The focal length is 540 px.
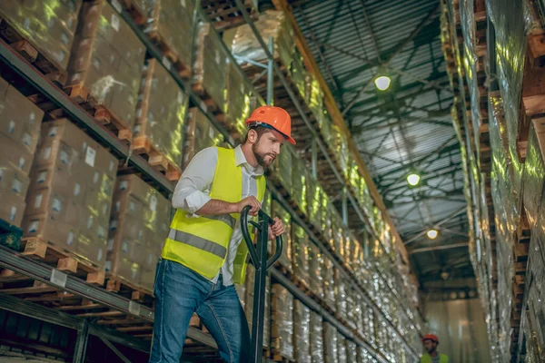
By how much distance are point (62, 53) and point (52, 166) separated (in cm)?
79

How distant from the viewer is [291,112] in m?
8.84

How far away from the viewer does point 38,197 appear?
3.39 meters

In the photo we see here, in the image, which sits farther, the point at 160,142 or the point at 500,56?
the point at 160,142

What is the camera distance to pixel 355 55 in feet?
40.4

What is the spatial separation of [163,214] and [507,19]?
3.07 meters

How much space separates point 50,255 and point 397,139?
13.5 metres

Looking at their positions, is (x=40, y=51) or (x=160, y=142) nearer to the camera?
(x=40, y=51)

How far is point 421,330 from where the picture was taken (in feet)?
68.9

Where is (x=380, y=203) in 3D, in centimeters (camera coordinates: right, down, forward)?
(303, 63, 1509)

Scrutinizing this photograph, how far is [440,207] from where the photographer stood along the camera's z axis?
66.8ft

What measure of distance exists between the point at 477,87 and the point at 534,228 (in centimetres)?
244

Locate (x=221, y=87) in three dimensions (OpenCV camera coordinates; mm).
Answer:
(-565, -1035, 5910)

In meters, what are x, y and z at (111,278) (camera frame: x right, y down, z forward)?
(-1.17, 0.70, 3.91)

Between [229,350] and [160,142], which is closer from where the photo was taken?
[229,350]

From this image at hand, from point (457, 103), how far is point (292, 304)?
4.72 metres

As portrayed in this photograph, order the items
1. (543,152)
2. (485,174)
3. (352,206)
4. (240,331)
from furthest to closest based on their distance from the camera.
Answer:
(352,206) > (485,174) > (240,331) > (543,152)

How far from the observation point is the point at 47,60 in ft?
11.6

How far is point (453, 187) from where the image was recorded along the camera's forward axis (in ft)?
62.8

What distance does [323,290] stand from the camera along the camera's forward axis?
8.65 m

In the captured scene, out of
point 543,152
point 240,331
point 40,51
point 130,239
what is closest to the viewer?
point 543,152

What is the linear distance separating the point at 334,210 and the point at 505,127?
5978 millimetres

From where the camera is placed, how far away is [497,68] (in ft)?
12.1
